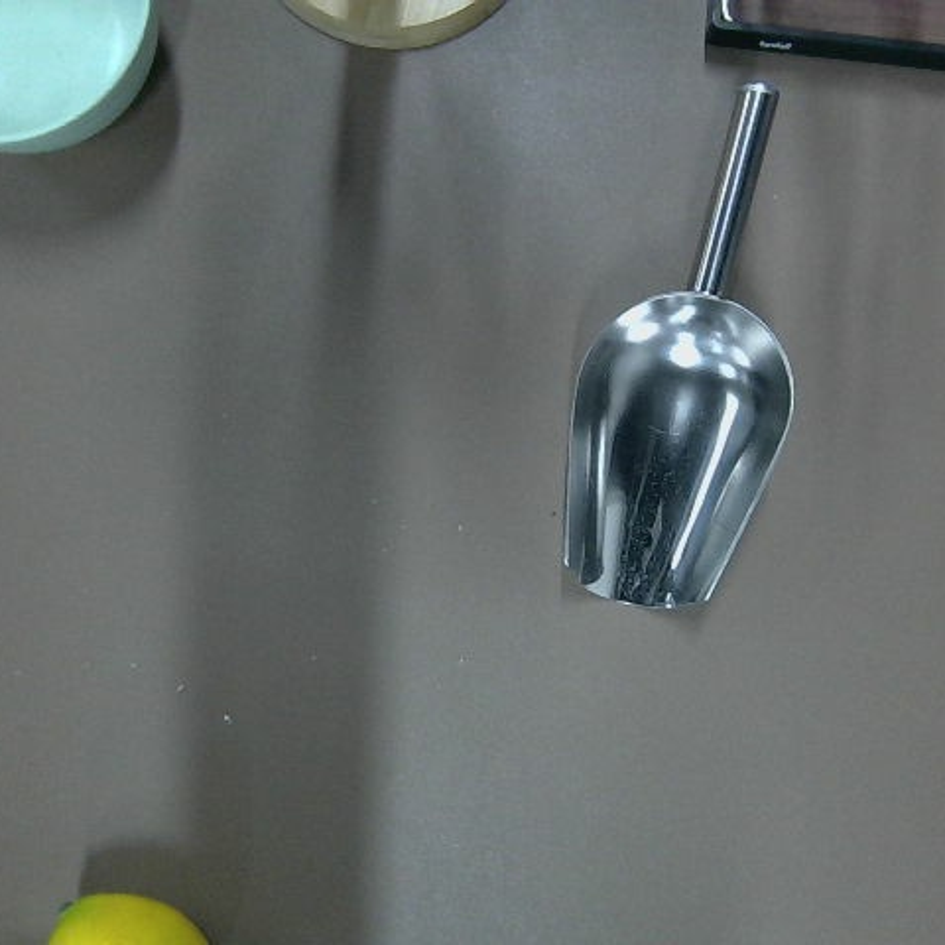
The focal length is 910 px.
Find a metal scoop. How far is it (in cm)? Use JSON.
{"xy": [686, 382], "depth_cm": 41.8}
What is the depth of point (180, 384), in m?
0.442
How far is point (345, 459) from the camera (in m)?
0.443
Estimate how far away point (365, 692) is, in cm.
43.8
